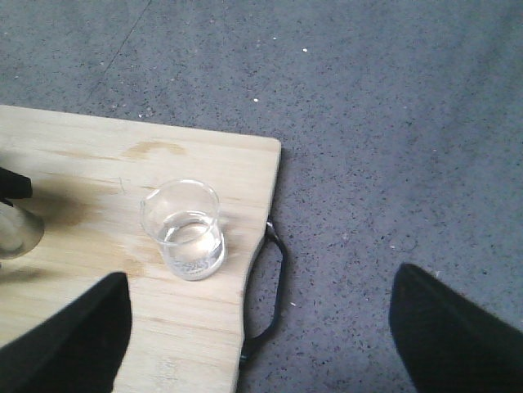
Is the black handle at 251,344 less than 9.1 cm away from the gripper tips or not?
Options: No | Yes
No
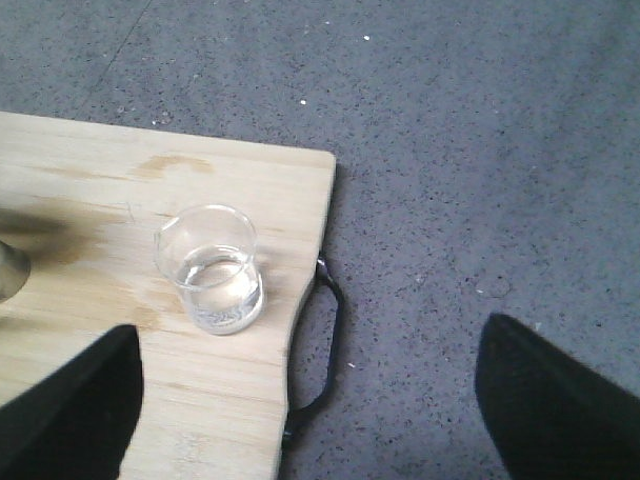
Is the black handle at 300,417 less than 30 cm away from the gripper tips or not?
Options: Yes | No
Yes
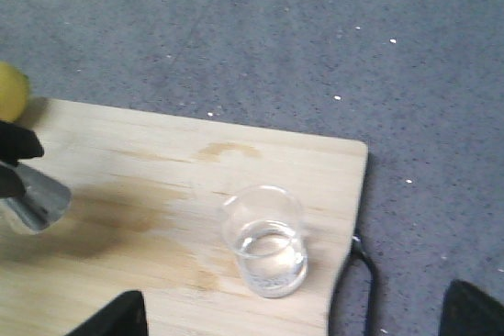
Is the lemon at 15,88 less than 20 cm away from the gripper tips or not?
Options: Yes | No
No
